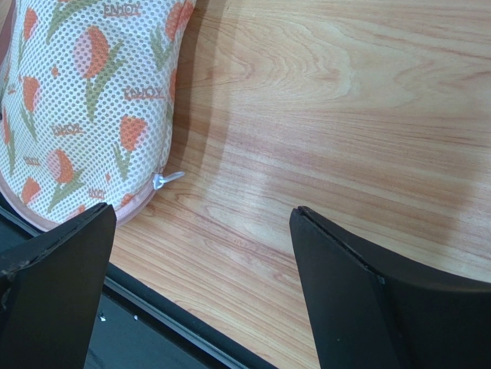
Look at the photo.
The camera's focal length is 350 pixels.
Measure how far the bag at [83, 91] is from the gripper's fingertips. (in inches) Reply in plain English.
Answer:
Straight-line range from the fingertips to the bag at [83, 91]: 4.5 inches.
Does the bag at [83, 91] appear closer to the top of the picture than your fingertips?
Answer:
Yes.
